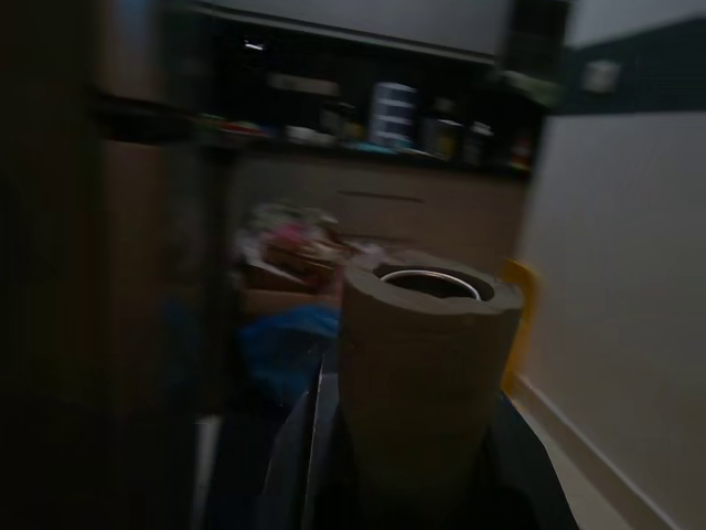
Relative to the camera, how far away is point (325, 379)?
3.16 inches

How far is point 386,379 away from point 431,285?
20 mm

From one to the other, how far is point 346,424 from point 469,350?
0.077 feet

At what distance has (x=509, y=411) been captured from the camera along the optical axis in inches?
2.99

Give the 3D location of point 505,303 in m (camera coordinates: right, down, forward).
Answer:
(0.023, 0.007, 0.066)

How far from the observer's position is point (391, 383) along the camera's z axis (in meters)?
0.064

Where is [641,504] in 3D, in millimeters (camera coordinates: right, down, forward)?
(699, 598, 1082)

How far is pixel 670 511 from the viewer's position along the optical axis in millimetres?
1017

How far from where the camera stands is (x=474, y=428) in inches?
2.64

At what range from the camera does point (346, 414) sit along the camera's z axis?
0.232 ft

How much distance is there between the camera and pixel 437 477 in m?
0.069

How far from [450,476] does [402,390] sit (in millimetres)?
18

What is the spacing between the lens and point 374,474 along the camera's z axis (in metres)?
0.070

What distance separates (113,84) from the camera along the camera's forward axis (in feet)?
1.405

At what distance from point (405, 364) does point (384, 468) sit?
0.061ft

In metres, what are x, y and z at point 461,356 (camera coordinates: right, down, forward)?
(0.015, 0.014, 0.063)
